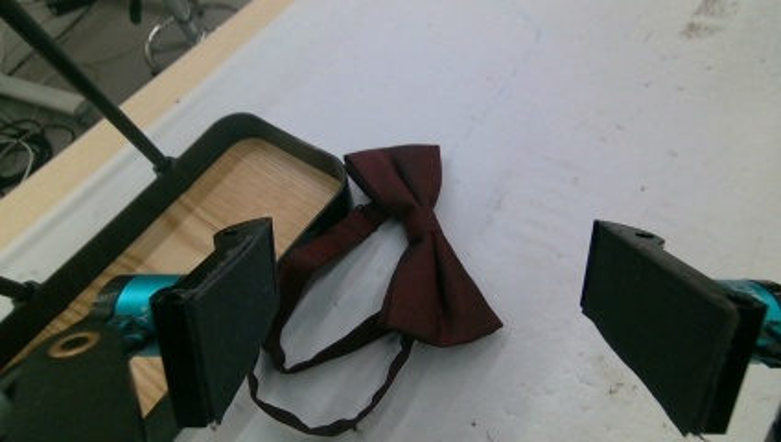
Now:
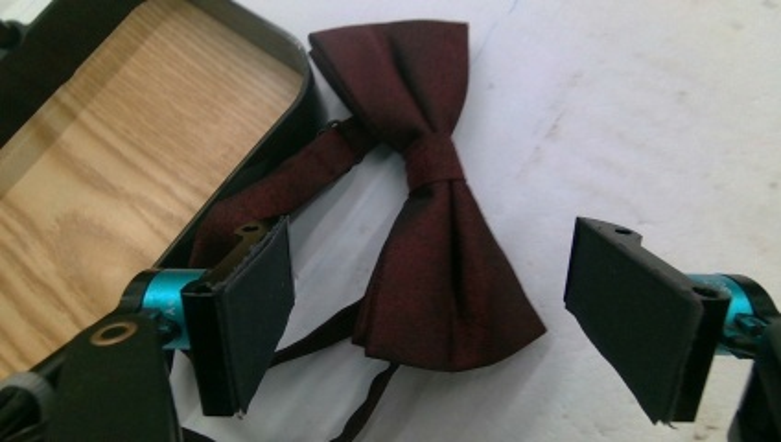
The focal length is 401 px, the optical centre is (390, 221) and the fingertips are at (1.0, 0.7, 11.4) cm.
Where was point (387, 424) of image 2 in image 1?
[401, 399]
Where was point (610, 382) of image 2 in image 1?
[551, 359]
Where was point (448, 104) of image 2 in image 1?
[430, 190]
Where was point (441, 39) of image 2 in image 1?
[423, 154]
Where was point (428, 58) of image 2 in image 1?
[416, 165]
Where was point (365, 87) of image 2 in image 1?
[378, 183]
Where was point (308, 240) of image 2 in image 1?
[343, 281]
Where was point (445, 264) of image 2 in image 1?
[432, 280]
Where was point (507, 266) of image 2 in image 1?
[473, 284]
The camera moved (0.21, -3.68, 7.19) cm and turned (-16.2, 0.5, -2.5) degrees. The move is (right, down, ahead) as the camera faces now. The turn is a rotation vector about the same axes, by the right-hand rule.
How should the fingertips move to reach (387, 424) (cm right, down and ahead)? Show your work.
Match in image 1: (401, 399)
Lens distortion: small
With the camera's turn undone = (401, 399) rotated by (16.2, -0.5, 2.5) degrees = (392, 276)
Disparity in y = 276 − 424 = -148 px
Pixels from centre = 276 − 221 = 55 px
Depth = (focal length × move down − pixels from centre × move ahead) ÷ disparity = (401 × (-3.68) − 55 × 7.19) ÷ (-148) = (-1475.68 − 395.45) ÷ (-148) = -1871.13 ÷ (-148) = 12.6 cm
Right of the camera = (x − centre x) × depth ÷ focal length = (387 − 390) × 12.6 ÷ 401 = -0.1 cm
Down from the camera = (y − centre y) × depth ÷ focal length = (424 − 221) × 12.6 ÷ 401 = 6.4 cm
From the fingertips = (right, down, depth) − fingertips = (-0.1, 6.4, 12.6) − (1.0, 0.7, 11.4) = (-1.1, 5.7, 1.2) cm
Between the fingers? no
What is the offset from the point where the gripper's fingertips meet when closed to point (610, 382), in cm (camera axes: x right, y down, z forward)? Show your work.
Match in image 1: (551, 359)
Lens distortion: small
With the camera's turn undone = (551, 359) rotated by (16.2, -0.5, 2.5) degrees = (535, 247)
Disparity in y = 247 − 382 = -135 px
Pixels from centre = 247 − 221 = 26 px
Depth = (focal length × move down − pixels from centre × move ahead) ÷ disparity = (401 × (-3.68) − 26 × 7.19) ÷ (-135) = (-1475.68 − 186.94) ÷ (-135) = -1662.62 ÷ (-135) = 12.3 cm
Right of the camera = (x − centre x) × depth ÷ focal length = (610 − 390) × 12.3 ÷ 401 = 6.7 cm
Down from the camera = (y − centre y) × depth ÷ focal length = (382 − 221) × 12.3 ÷ 401 = 4.9 cm
From the fingertips = (right, down, depth) − fingertips = (6.7, 4.9, 12.3) − (1.0, 0.7, 11.4) = (5.7, 4.2, 0.9) cm
Between the fingers? no
